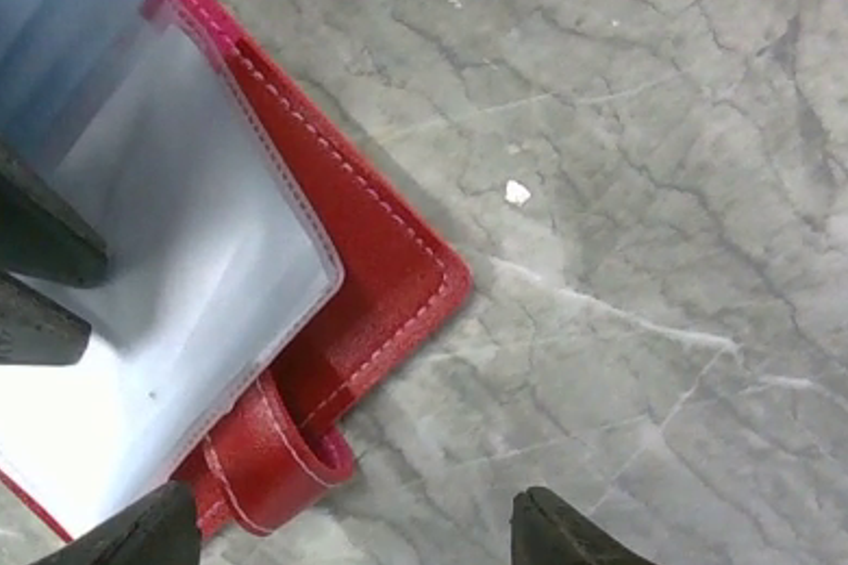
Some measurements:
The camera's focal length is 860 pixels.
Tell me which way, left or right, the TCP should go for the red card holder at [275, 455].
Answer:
left
